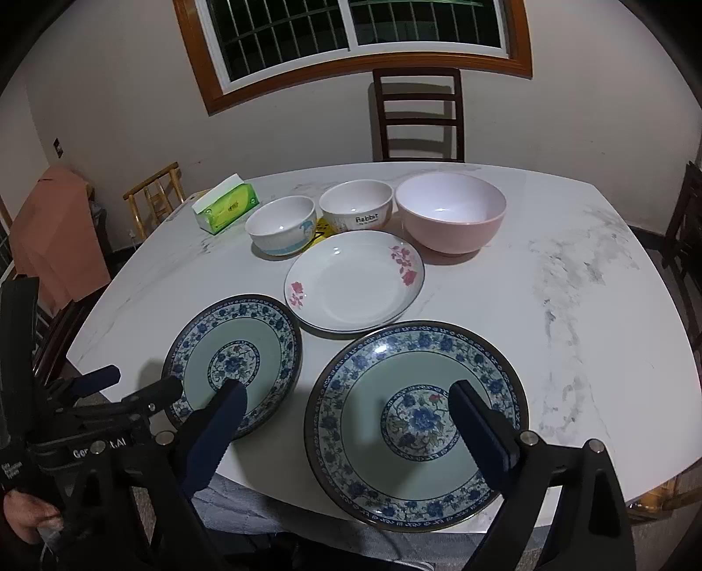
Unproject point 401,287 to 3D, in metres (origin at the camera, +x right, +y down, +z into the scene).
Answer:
(0.066, -0.020, 0.321)

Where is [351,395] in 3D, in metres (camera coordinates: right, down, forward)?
(0.004, 0.086, 0.244)

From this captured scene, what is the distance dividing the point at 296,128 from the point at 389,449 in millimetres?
1305

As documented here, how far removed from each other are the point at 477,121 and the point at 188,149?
1510 mm

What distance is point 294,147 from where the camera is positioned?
1.134 m

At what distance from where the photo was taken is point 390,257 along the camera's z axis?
0.356 meters

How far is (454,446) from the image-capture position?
0.640ft

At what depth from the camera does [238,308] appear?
13.45 inches

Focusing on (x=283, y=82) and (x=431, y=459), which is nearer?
(x=431, y=459)

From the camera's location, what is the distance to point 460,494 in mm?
161

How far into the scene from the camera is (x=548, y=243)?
1.105 ft

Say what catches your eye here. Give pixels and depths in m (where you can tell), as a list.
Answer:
- larger pink bowl (450, 213): 0.384 m
- window (351, 34)
- dark chair (418, 114): 0.928 m
- green tissue pack (226, 206): 0.520 m
- blue band (287, 249)

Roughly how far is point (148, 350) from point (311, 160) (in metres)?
1.149

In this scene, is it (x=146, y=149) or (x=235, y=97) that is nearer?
(x=235, y=97)

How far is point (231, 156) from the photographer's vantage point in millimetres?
1190

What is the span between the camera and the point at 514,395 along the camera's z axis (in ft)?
0.647

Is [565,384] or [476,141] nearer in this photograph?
[565,384]

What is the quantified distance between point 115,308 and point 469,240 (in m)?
0.708
